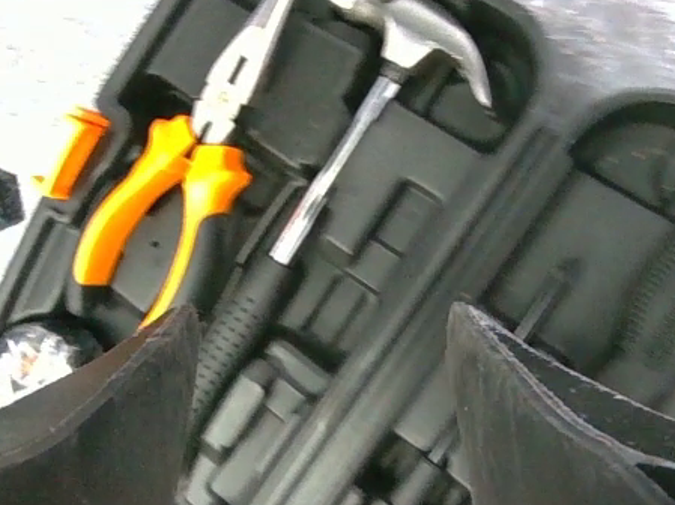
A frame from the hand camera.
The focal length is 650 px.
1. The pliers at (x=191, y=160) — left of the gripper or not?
Yes
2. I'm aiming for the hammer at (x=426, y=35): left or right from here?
right
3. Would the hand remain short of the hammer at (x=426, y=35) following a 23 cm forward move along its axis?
No
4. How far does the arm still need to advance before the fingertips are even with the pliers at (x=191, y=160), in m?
0.095
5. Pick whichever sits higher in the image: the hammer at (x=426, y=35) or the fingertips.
The hammer at (x=426, y=35)
